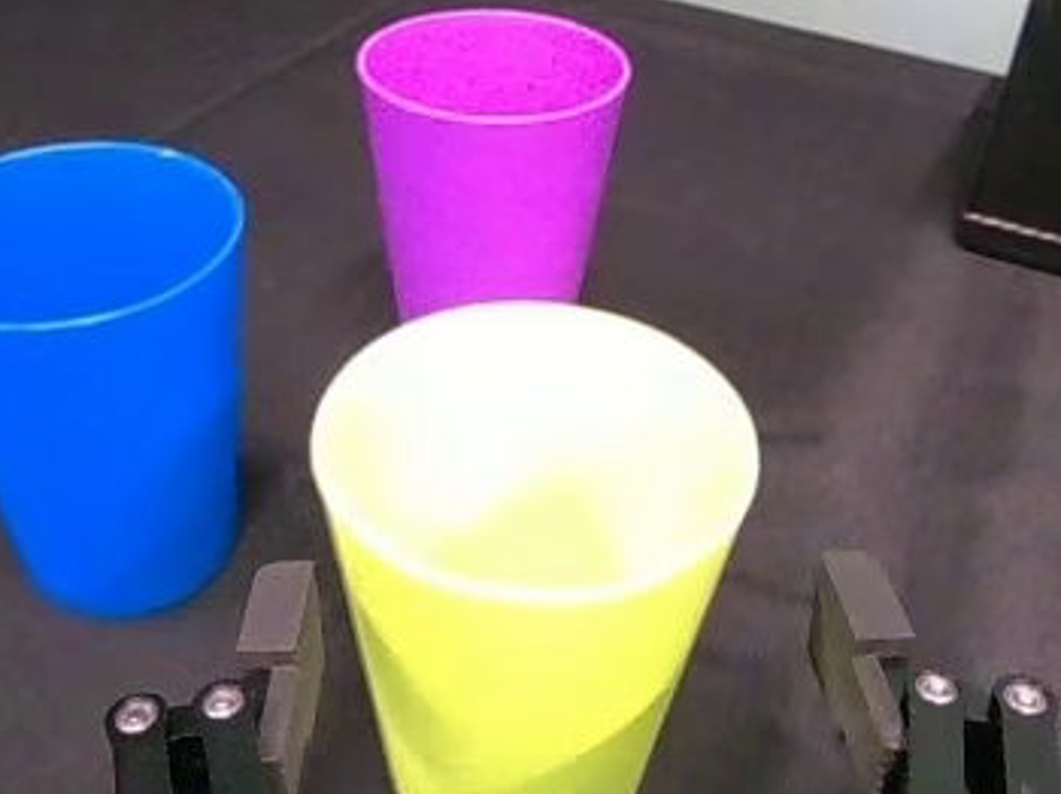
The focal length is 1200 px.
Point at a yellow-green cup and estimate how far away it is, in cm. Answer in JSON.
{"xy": [535, 471], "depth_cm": 19.8}
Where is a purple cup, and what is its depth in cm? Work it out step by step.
Pixel: (535, 89)
Edges: (376, 171), (614, 144)
Apparent size = √((614 − 376)² + (171 − 144)²) = 240 px
Actual size ≈ 5.6 cm
Distance = focal length × actual size / apparent size = 1200 × 5.6 / 240 = 28.0 cm
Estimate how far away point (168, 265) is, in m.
0.248
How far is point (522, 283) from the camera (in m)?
0.286
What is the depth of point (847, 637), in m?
0.170
